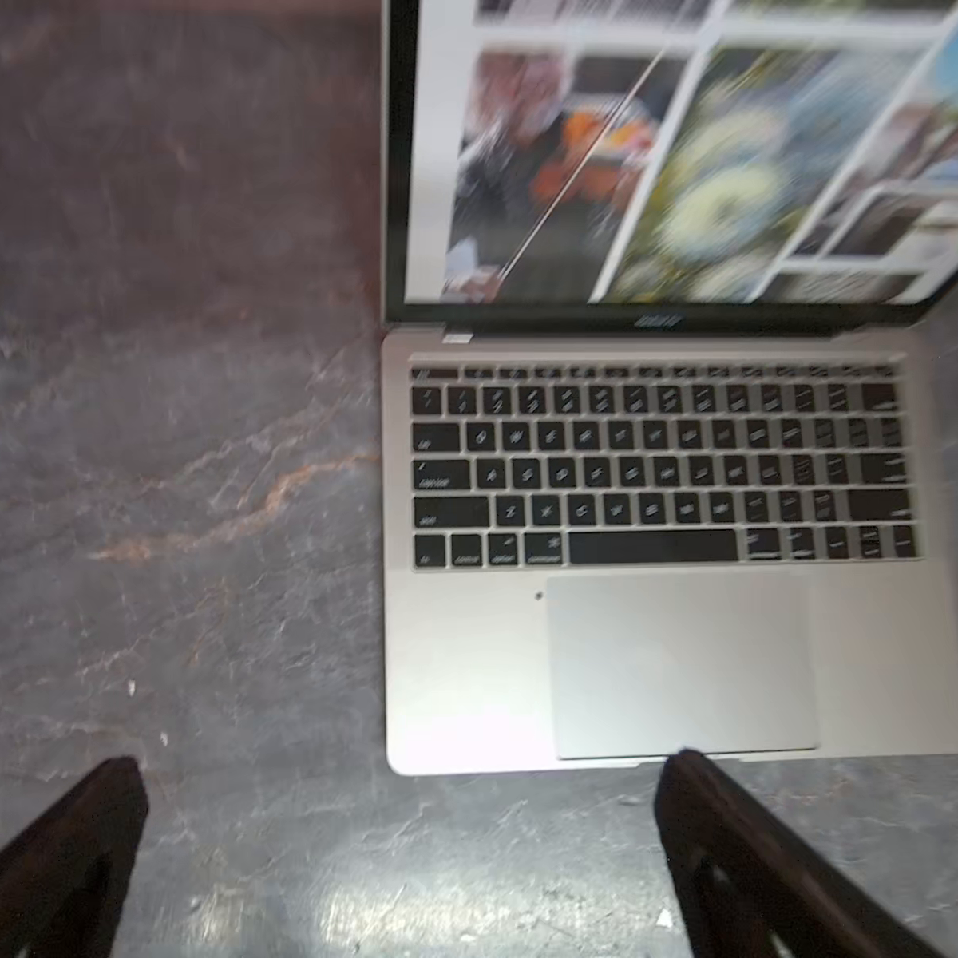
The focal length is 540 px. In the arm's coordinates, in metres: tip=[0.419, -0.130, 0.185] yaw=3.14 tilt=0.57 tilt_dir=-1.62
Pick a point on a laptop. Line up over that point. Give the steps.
Laptop: pixel (696, 191)
Where the gripper would land: (392, 618)
Error right in the picture ≈ 0.133 m
Error up in the picture ≈ 0.179 m
Picture right, in the arm's axes = (cos(yaw), sin(yaw)) = (cos(3.14), sin(3.14)) = (-1.000, 0.002)
Picture up, in the arm's axes = (-sin(yaw), cos(yaw)) = (-0.002, -1.000)
Move = error right × picture right + error up × picture up = 0.133 × (-1.000, 0.002) + 0.179 × (-0.002, -1.000) = (-0.133, -0.179) m
Goal = tip + move = (0.419, -0.130) + (-0.133, -0.179) = (0.286, -0.309) m
Length of the move = √((-0.133)² + (-0.179)²) = 0.223 m
Lined up before moving (within 0.02 m)? 0.223 ≥ 0.02, so no
